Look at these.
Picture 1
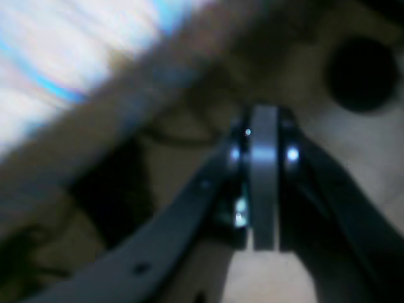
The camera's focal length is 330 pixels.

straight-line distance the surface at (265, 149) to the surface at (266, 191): 1.2 centimeters
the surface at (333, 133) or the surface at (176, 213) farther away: The surface at (333, 133)
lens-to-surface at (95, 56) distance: 21.5 centimeters
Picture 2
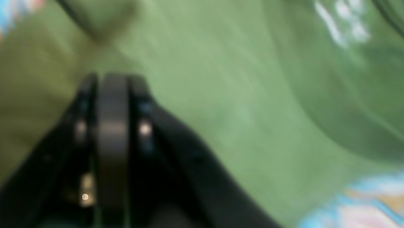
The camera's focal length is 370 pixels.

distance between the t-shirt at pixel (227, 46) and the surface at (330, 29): 6.3 centimeters
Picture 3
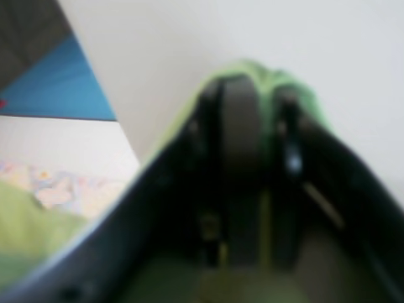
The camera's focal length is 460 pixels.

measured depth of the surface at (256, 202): 9.7 centimeters
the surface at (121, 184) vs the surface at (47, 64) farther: The surface at (47, 64)
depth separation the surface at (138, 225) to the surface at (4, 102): 114.8 centimeters
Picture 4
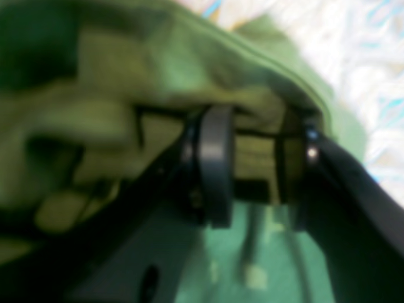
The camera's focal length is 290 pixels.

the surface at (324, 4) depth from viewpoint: 19.8 centimeters
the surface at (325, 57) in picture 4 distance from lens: 19.6 centimeters
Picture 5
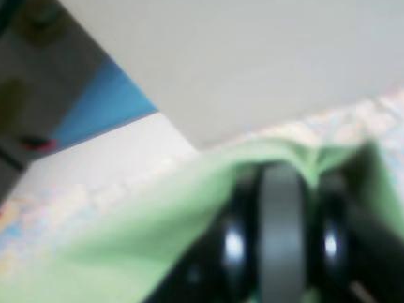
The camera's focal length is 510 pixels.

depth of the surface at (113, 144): 108.3 centimeters
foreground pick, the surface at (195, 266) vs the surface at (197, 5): The surface at (195, 266)
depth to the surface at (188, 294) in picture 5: 8.0 centimeters
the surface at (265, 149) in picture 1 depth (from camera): 9.2 centimeters
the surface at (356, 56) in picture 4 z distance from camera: 19.4 centimeters
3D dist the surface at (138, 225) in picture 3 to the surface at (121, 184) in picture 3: 78.1 centimeters
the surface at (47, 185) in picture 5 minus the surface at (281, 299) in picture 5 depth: 109.2 centimeters
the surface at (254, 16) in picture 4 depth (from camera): 20.2 centimeters
